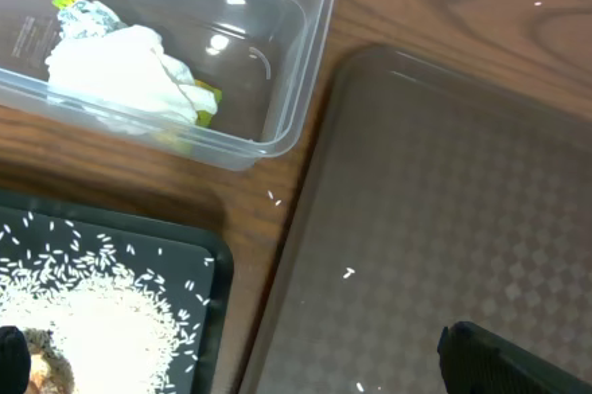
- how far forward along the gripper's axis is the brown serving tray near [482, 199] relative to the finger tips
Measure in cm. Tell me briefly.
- About 25.7 centimeters.
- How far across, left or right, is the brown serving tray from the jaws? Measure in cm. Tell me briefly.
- About 20.9 centimeters to the right, I think.
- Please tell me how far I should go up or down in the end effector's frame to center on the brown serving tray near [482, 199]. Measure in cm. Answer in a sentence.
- The gripper should go 9.5 centimeters down.
